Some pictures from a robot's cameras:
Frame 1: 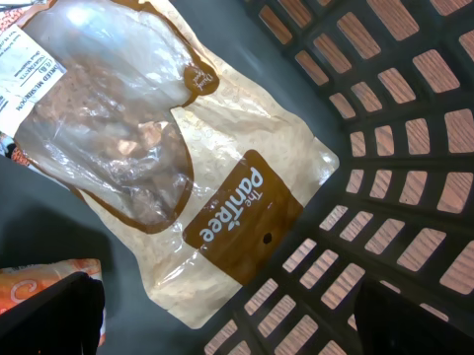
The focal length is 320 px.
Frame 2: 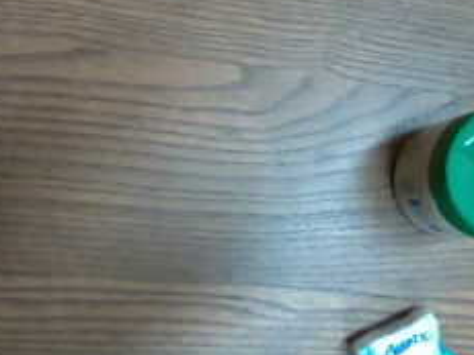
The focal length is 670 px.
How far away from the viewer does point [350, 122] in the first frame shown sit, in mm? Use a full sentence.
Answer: The estimated depth of point [350, 122] in the first frame shown from the camera is 216 mm.
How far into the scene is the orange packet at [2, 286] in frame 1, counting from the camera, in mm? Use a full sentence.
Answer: Looking through the camera, the orange packet at [2, 286] in frame 1 is about 153 mm away.
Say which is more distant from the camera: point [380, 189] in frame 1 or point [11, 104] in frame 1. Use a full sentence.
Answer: Of point [380, 189] in frame 1 and point [11, 104] in frame 1, the more remote from the camera is point [380, 189] in frame 1.
